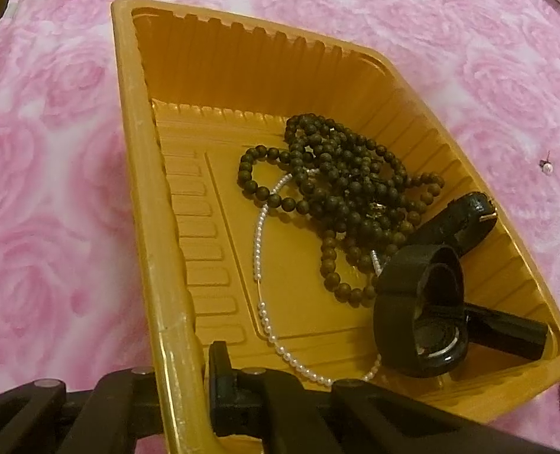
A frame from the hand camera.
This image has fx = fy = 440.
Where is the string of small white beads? It is in the yellow container, next to the dark beads.
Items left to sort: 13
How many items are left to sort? 13 items
depth of the point at (456, 188) Around 24.5 cm.
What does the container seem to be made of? Plastic
In this image, is the orange tray at (148, 199) over 8.4 cm away from the camera? Write 1 for yes and 0 for no. 1
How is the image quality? Slightly soft and grainy
From where this photo was taken, how far away is the point at (267, 397)? It's about 9.4 cm away.
